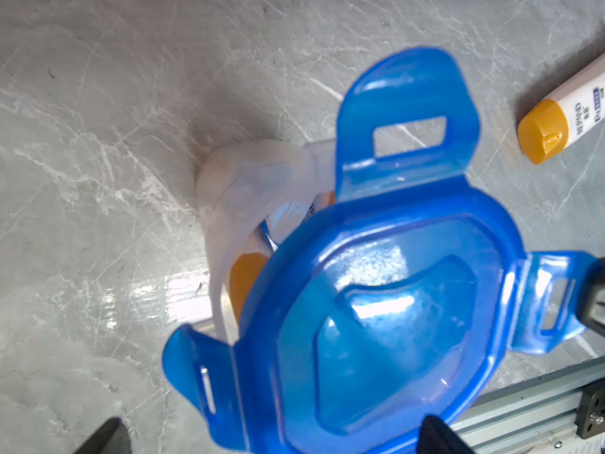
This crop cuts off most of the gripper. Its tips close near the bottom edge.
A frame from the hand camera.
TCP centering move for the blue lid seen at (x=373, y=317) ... Right by 0.023 m and up by 0.032 m
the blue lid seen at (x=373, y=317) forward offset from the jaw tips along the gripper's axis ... 0.006 m
